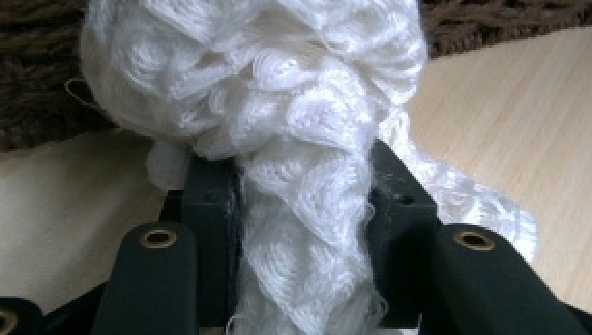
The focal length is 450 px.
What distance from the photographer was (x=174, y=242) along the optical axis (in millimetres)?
67

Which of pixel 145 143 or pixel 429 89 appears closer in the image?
pixel 145 143

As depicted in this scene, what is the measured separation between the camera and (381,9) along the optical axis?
71 mm

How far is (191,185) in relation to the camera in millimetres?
76

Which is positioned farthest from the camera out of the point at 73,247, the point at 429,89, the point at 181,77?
the point at 429,89

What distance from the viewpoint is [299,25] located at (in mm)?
68

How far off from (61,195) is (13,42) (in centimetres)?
5.1

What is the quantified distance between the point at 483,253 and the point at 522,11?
0.116 meters

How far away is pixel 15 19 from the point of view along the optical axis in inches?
2.93

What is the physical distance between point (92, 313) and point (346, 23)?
5.9 centimetres

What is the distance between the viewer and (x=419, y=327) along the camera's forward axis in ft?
0.265

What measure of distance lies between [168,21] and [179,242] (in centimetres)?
3.3

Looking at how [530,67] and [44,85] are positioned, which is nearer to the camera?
[44,85]

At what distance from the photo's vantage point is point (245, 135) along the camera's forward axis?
73 millimetres

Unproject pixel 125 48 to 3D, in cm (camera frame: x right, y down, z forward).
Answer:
(-2.6, -1.8, 6.5)

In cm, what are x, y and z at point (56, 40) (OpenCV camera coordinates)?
(-4.5, -2.4, 7.8)

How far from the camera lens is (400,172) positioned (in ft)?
0.281
